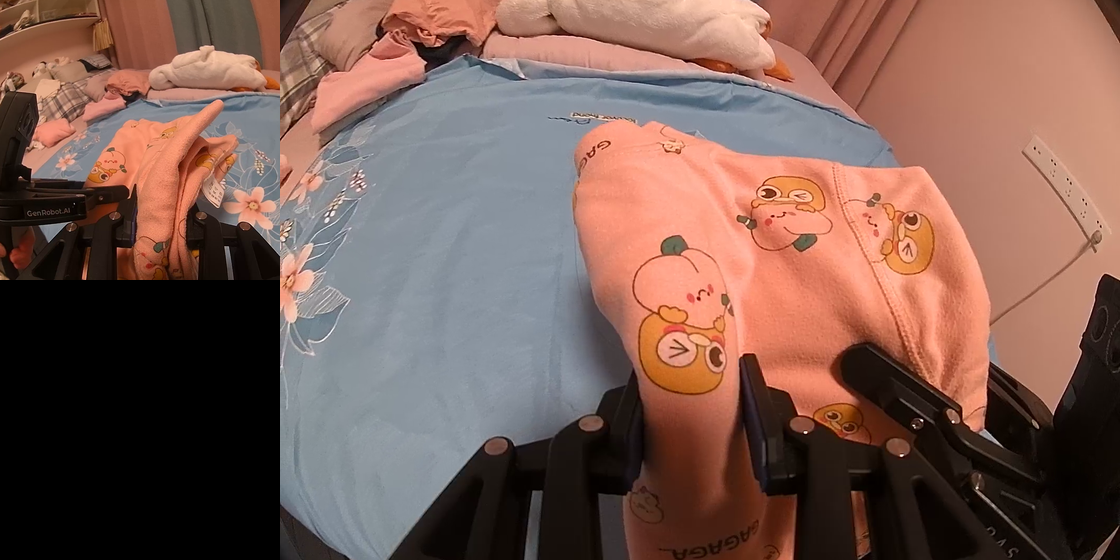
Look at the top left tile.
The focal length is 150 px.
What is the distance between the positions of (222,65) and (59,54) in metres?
1.623

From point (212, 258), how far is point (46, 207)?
0.301 feet

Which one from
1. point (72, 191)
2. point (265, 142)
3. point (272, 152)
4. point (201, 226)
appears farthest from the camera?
point (265, 142)

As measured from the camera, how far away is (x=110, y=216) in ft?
0.252

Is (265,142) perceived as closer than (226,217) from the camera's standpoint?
No

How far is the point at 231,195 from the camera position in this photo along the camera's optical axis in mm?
222

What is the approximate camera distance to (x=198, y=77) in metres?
0.577

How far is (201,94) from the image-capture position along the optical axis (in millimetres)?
593

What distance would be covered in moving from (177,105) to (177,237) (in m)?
0.601

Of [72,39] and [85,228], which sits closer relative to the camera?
[85,228]

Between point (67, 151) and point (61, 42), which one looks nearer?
point (67, 151)

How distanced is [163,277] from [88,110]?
33.83 inches

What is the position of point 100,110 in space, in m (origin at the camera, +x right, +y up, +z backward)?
(-0.216, 0.161, -0.768)

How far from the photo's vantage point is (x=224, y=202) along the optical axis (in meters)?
0.217

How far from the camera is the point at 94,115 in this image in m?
0.766

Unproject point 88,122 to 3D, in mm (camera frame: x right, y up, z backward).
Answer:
(-286, 100, -780)

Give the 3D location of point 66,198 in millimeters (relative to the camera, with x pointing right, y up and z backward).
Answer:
(-48, -36, -81)

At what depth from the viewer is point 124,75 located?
84.9 centimetres

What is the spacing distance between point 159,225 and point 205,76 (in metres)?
0.648

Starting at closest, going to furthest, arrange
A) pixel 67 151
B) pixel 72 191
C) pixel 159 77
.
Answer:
pixel 72 191 → pixel 67 151 → pixel 159 77

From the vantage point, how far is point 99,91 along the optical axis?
1040 mm

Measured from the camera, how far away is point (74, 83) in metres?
1.171

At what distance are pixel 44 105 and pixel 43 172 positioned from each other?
64.4cm
